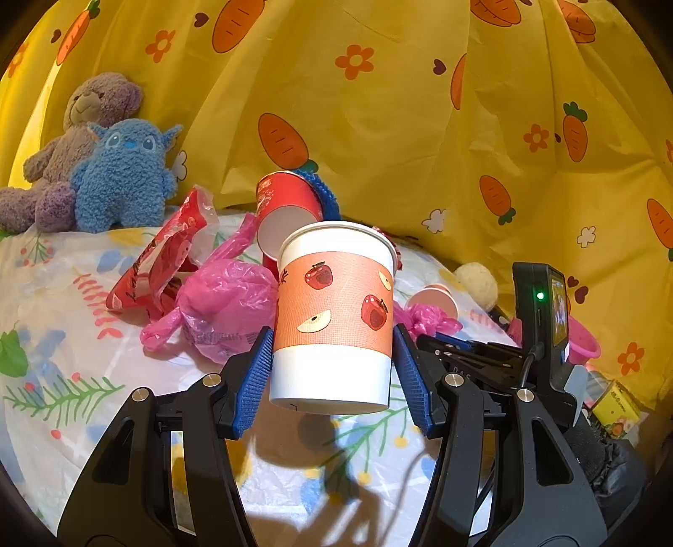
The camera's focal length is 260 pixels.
How far away from the viewer does the surface at <244, 425> sit, in centimeters? Number only.
6.8

Is the surface at <368, 117> more remote from the camera than the surface at <414, 206>? Write 1 for yes and 0 for no.
0

Tell me how far into the scene the surface at <281, 150> sits, measured from the camera. In centimeters, please. Number only.
47.2

What's the distance from my viewpoint to the surface at <424, 205>, in centimeters? Number only.
49.2

How far would I have to move to get from the surface at <206, 139> to the surface at <368, 117> in a straight line, in centimeters? Number only.
29.4

